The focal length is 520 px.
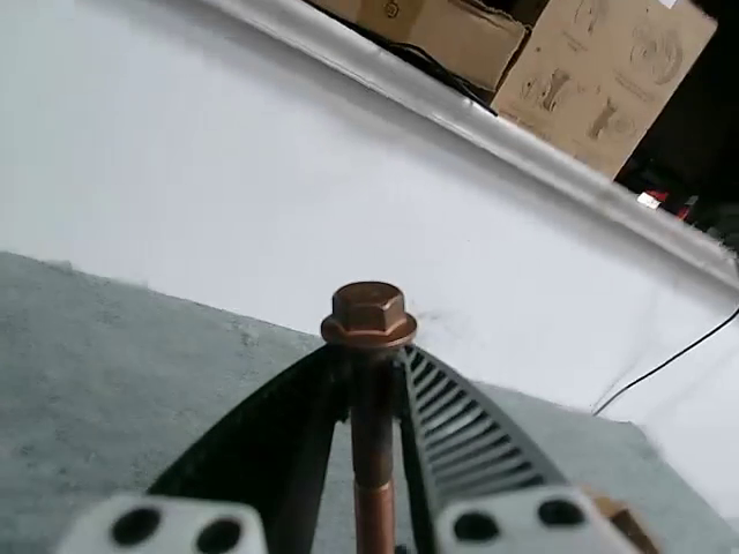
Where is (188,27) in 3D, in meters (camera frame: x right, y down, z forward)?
(-0.136, -0.189, 0.393)

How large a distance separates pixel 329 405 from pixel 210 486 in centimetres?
3.2

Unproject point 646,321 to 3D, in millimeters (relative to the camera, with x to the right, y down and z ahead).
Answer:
(387, 61, 730)

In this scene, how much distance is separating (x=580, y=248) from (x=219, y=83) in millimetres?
448

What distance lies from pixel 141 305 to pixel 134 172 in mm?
124

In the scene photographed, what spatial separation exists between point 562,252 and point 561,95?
18.2 cm

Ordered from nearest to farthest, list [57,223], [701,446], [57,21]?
[57,21]
[57,223]
[701,446]

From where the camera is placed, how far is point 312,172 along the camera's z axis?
0.47 meters

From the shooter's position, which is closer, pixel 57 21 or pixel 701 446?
pixel 57 21

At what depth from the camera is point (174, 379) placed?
1.317 feet

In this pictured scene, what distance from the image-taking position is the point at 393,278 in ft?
1.81

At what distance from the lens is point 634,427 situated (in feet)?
2.72

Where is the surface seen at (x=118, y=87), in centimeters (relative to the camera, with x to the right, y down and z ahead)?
(-18.9, -14.3, 39.3)

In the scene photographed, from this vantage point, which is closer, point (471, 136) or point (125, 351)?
point (125, 351)

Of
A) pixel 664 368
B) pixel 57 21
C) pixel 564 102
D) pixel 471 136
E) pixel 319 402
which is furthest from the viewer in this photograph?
pixel 664 368

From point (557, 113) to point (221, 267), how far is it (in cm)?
37.3

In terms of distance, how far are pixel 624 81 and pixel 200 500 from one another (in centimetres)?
61.0

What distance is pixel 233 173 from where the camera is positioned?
1.474 feet

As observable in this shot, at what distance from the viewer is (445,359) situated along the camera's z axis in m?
0.63

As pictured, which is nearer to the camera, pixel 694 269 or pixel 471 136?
pixel 471 136

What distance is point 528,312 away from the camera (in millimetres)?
645

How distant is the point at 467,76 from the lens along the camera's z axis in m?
0.46

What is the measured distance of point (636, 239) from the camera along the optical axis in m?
0.65
